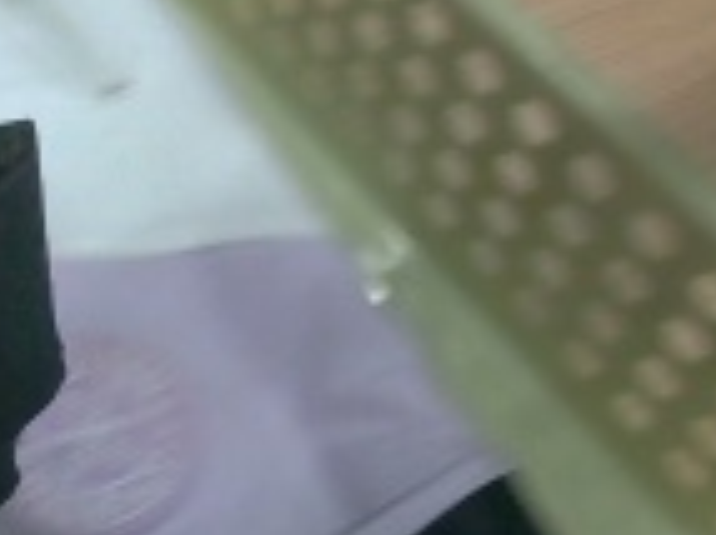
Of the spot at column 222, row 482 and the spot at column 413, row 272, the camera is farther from the spot at column 413, row 272.
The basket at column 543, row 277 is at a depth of nine inches.
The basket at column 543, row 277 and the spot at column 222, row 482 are three inches apart.
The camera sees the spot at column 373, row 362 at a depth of seven inches.
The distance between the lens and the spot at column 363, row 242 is ten inches.
